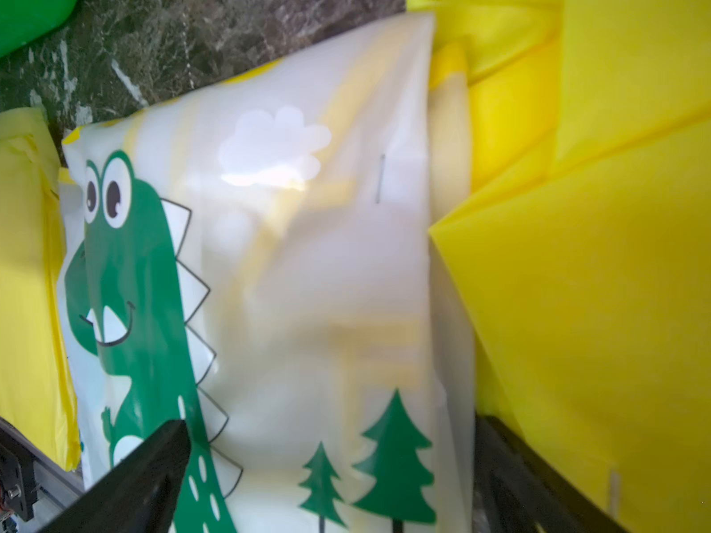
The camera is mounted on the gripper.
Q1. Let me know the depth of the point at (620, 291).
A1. About 7.3 cm

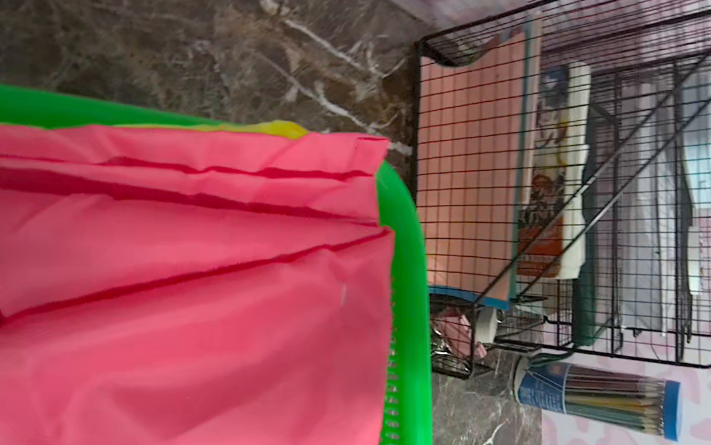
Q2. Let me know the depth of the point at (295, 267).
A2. About 17.3 cm

